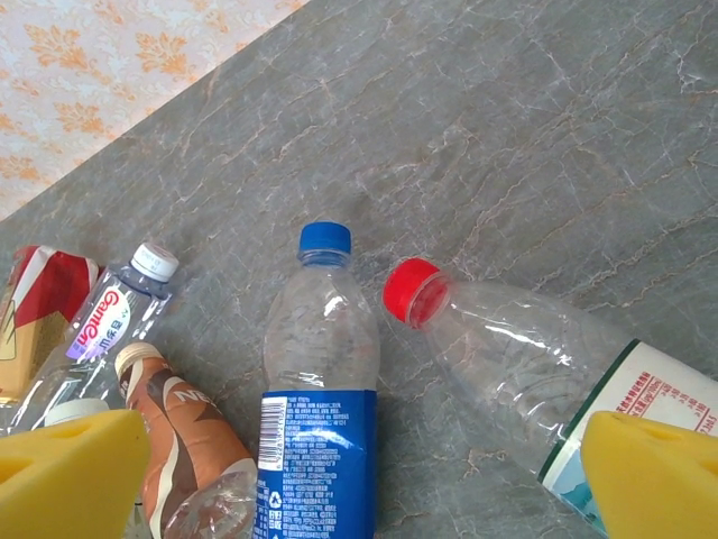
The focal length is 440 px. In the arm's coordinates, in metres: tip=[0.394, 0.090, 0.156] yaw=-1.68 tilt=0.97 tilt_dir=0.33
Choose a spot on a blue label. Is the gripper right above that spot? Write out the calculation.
Blue label: at (320, 460)
Where the gripper would land: (491, 435)
Error right in the picture ≈ -0.078 m
Error up in the picture ≈ -0.010 m
Picture right, in the arm's axes = (cos(yaw), sin(yaw)) = (cos(-1.68), sin(-1.68)) = (-0.109, -0.994)
Picture up, in the arm's axes = (-sin(yaw), cos(yaw)) = (0.994, -0.109)
Move = error right · picture right + error up · picture up = -0.078 · (-0.109, -0.994) + (-0.010) · (0.994, -0.109) = (-0.001, 0.079) m
New position = tip + move = (0.394, 0.090) + (-0.001, 0.079) = (0.393, 0.169) m
Distance to move = √((-0.001)² + 0.079²) = 0.079 m
Lined up (within 0.02 m)? 0.079 ≥ 0.02, so no
